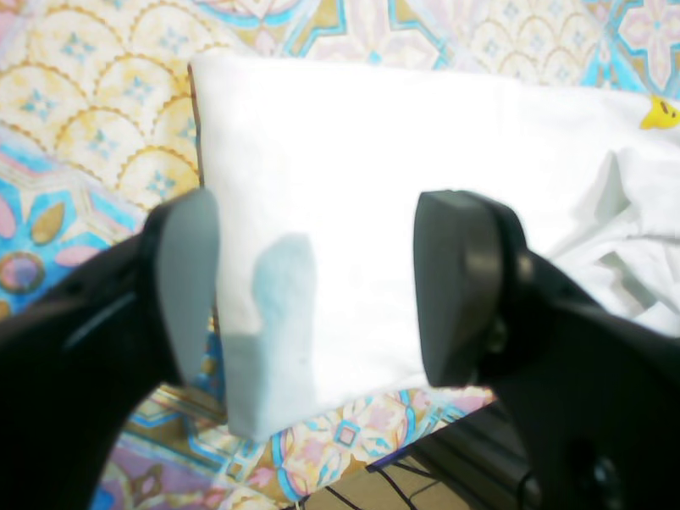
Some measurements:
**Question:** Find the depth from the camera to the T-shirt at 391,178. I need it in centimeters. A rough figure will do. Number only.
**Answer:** 25

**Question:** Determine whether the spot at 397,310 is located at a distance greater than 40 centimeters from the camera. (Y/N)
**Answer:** N

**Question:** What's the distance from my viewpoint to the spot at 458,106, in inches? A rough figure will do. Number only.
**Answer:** 10

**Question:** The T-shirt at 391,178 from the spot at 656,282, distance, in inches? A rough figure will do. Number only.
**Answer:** 8

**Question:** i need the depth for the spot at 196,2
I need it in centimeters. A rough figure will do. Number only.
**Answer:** 20

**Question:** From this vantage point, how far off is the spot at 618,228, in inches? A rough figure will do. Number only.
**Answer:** 12

